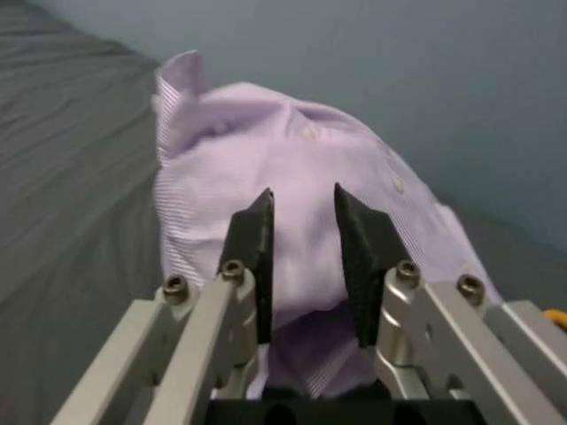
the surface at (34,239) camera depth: 0.33 m
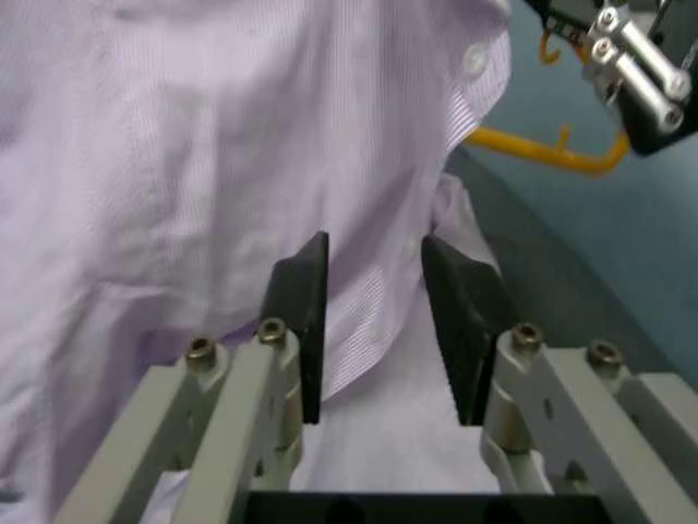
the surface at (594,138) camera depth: 0.46 m
